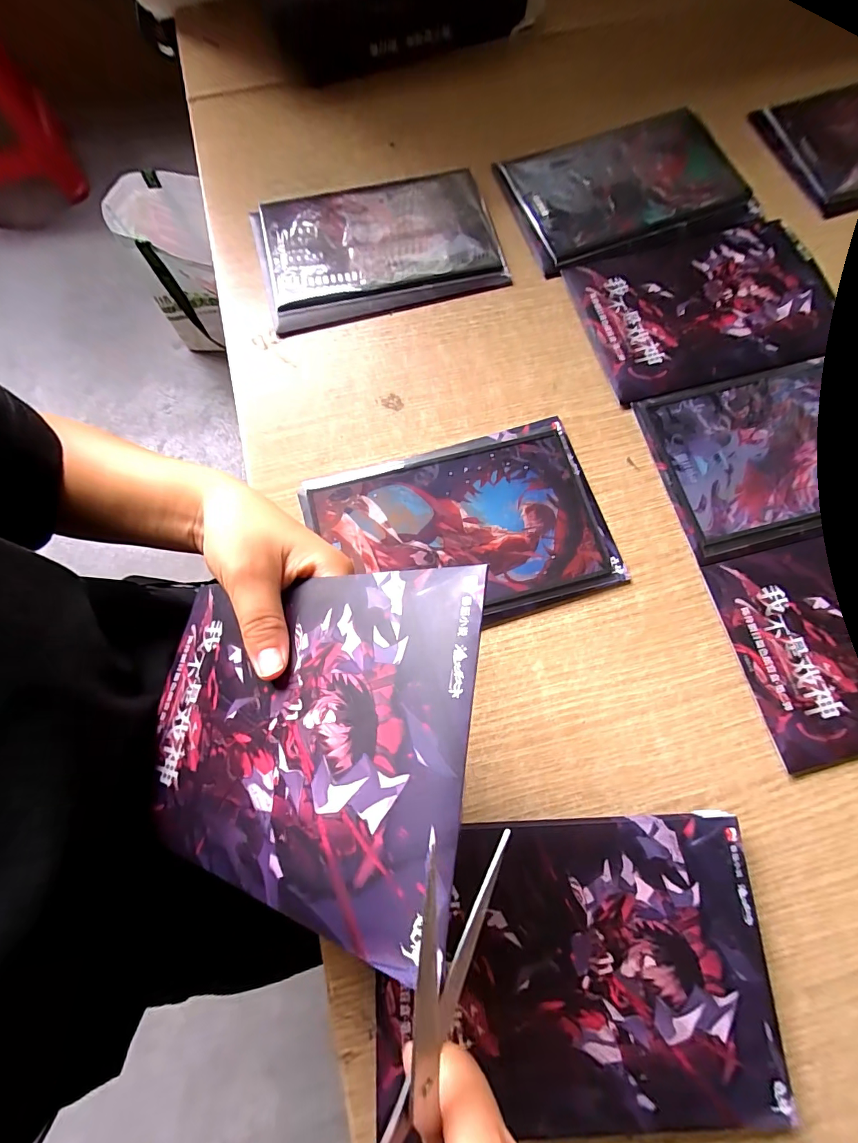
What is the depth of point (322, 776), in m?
0.177
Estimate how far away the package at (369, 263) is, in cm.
33.6
